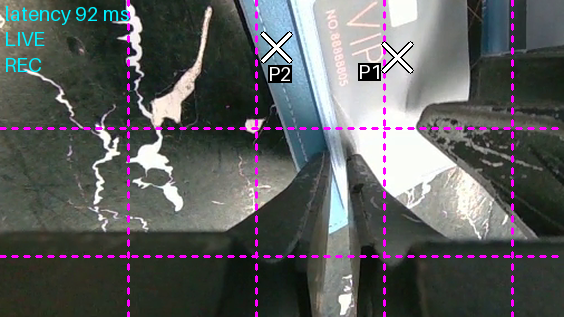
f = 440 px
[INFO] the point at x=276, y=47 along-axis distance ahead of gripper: 1 centimeter.
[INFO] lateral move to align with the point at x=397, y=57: 2 centimeters right.
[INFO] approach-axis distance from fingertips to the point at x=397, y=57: 2 centimeters.
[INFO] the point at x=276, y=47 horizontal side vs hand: Left.
